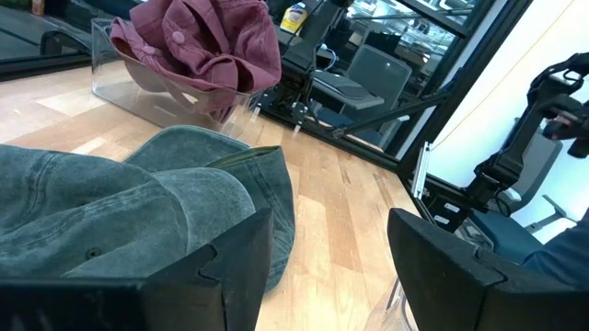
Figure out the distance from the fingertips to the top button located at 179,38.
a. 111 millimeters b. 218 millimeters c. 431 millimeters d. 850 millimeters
c

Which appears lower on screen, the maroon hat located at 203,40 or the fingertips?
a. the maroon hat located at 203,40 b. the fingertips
b

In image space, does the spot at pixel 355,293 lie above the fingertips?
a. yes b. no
b

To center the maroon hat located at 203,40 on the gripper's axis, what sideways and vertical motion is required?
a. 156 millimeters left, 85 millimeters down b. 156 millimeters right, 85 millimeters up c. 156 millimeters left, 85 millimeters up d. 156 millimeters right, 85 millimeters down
c

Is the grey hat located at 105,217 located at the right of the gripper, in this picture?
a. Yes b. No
b

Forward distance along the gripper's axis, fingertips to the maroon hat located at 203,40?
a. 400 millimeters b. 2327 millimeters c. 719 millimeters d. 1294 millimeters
a

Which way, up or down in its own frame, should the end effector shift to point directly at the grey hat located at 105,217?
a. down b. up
a

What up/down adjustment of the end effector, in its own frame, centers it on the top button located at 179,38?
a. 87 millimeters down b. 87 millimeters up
b

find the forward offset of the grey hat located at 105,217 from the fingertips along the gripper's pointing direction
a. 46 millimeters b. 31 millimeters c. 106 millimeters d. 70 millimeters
c

